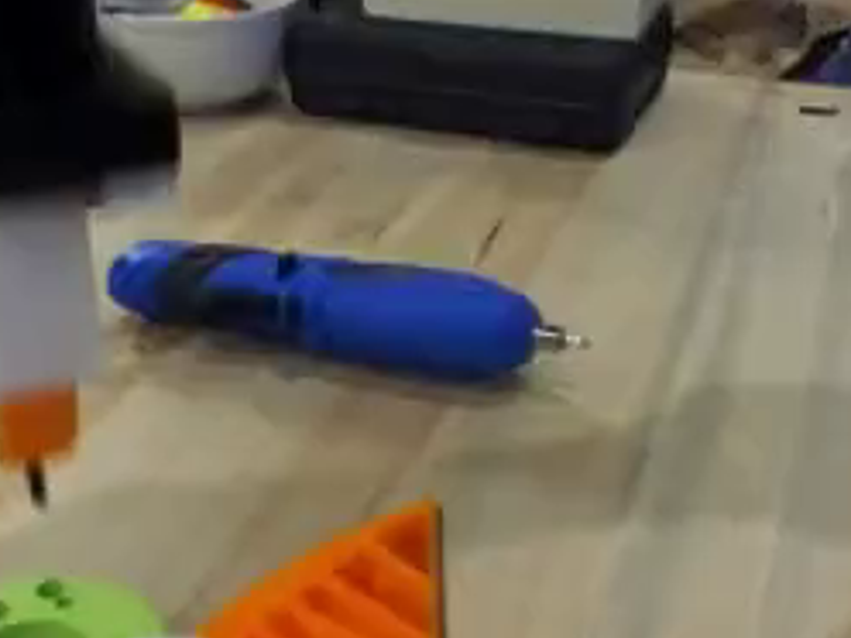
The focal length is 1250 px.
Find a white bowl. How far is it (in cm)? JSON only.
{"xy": [211, 56], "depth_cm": 81.5}
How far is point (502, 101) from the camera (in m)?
0.790
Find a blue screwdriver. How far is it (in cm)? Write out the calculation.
Pixel: (386, 317)
Opposite edges: (339, 358), (353, 263)
Size in the image = sqrt((353 - 339)^2 + (358 - 263)^2) = 96 px
True size ≈ 4.3 cm
Distance from the camera = focal length * true size / size in the image = 1250 * 4.3 / 96 = 56.0 cm
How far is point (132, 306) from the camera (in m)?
0.596
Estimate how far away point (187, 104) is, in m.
0.844
